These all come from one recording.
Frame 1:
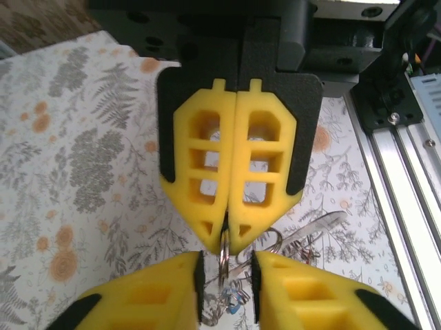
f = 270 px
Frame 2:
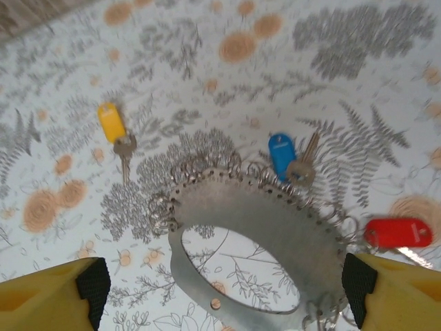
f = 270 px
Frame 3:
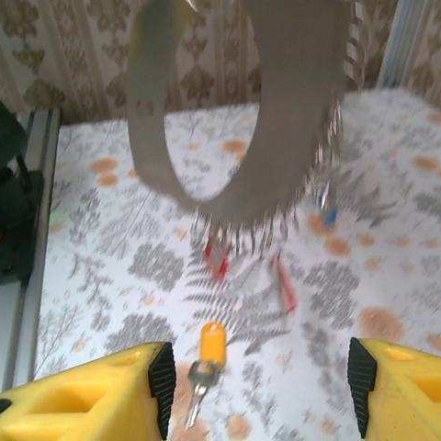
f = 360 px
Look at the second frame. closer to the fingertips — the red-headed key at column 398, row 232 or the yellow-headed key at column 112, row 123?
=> red-headed key
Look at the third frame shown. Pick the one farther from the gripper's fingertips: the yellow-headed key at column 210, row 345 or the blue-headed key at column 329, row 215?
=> blue-headed key
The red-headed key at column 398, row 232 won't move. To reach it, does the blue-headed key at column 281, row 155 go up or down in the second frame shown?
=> down
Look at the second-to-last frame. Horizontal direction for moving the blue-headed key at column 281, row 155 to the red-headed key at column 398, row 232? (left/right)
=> right
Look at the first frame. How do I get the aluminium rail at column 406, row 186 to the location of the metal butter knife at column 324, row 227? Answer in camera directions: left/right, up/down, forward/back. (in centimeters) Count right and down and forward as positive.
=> [-10, 5, 0]
